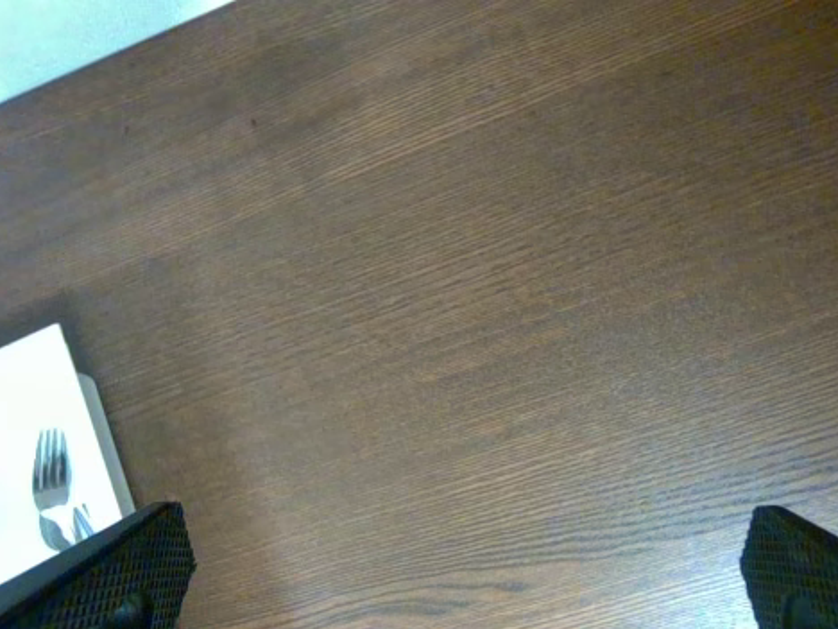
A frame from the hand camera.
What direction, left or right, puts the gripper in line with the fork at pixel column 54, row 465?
Left, that's it.

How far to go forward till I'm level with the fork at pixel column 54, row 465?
Approx. 21.7 cm.

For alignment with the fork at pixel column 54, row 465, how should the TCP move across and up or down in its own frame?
You'd move 25.6 cm left and 16.1 cm down.

